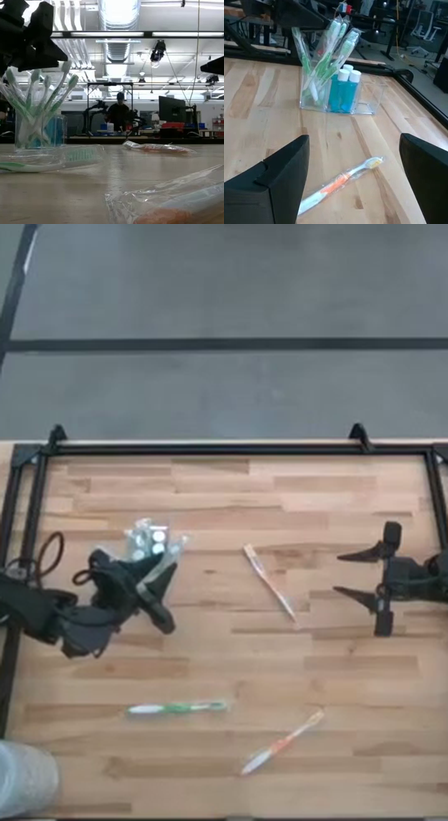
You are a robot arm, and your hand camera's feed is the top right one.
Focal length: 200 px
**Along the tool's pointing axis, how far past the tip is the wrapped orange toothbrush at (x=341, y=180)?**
13.8 cm.

